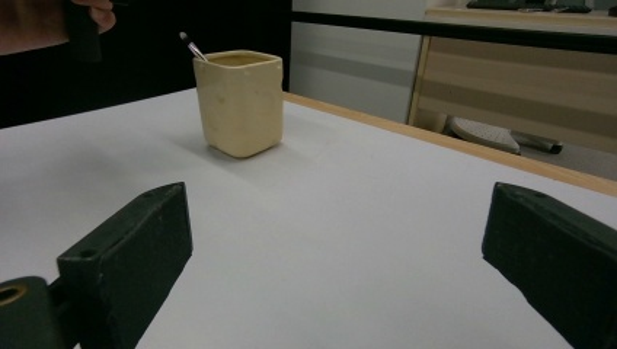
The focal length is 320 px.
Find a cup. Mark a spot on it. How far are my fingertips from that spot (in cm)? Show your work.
Where the fingertips would meet: at (332, 198), depth ≈ 11.2 cm
Cup: at (239, 77), depth ≈ 32.5 cm
Forward = object depth − fingertip depth = 32.5 − 11.2 = 21.3 cm
Right of the fingertips ≈ -7.9 cm
Down from the fingertips ≈ -10.9 cm
Distance = √(forward² + right² + down²) = √(21.3² + (-7.9)² + (-10.9)²) = 25.2 cm
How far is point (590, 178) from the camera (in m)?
0.404
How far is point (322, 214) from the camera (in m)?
0.292
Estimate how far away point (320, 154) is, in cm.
39.8
